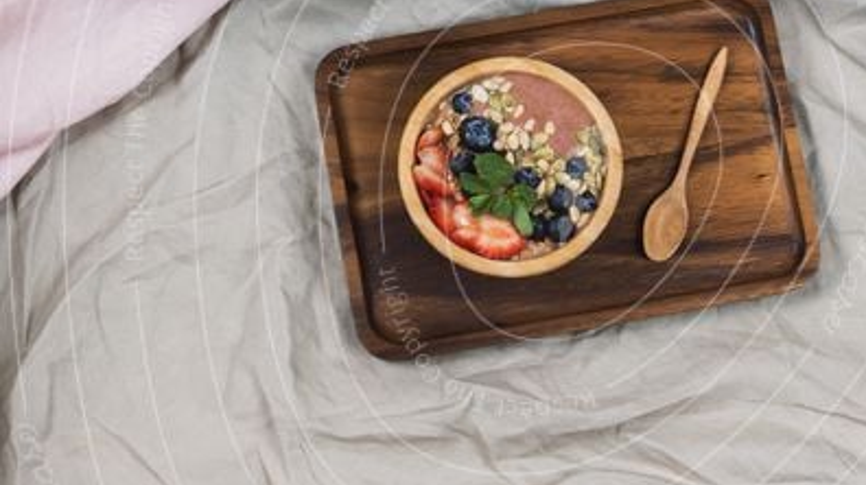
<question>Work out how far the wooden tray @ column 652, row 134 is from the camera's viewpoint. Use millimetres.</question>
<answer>1422 millimetres</answer>
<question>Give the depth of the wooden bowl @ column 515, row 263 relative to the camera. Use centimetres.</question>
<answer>137.9 centimetres</answer>
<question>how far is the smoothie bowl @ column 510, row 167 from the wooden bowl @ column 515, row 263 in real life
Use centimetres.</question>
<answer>6.0 centimetres</answer>
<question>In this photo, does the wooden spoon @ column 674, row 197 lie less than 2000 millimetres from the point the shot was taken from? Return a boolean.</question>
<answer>true</answer>
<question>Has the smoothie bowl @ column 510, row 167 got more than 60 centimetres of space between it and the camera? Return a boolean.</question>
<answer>true</answer>
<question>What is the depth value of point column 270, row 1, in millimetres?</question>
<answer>1432 millimetres</answer>
